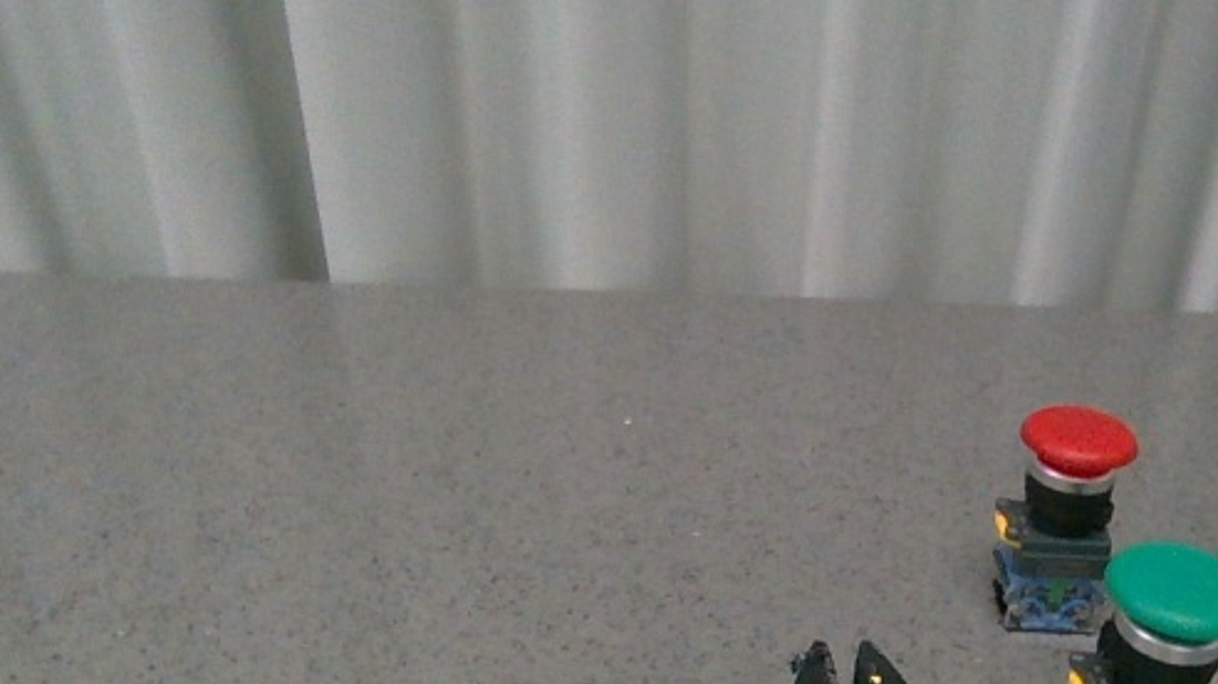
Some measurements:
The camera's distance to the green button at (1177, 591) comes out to 25.3 centimeters.
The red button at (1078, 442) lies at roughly 32.6 centimeters from the camera.
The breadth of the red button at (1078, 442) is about 3.6 centimeters.
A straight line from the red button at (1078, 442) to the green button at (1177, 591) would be 8.2 centimeters long.
